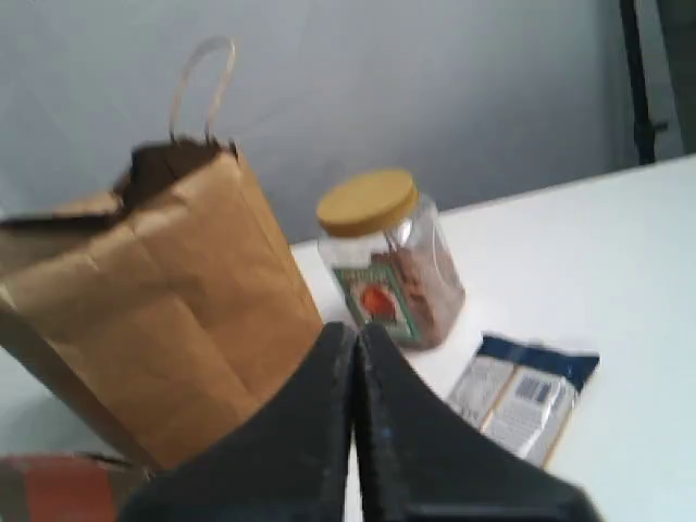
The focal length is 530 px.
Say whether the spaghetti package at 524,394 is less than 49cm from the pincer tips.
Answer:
yes
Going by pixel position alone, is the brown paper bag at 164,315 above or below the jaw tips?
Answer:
above
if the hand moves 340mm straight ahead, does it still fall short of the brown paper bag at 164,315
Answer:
no
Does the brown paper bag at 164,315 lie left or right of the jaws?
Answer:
left
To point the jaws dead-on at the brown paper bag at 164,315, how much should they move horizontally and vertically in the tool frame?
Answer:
left by 11.1cm / down by 8.6cm
